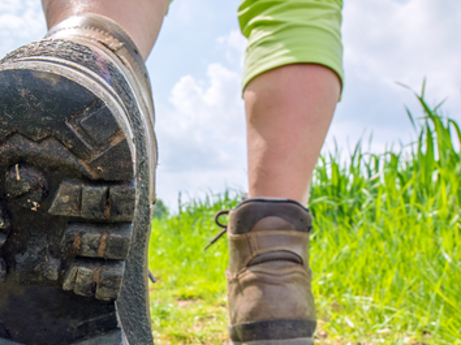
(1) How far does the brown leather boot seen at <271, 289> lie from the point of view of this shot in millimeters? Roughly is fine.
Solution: 742 millimeters
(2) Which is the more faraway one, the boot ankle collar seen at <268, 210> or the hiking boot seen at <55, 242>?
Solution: the boot ankle collar
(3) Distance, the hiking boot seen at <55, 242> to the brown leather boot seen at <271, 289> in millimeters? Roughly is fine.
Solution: 336 millimeters
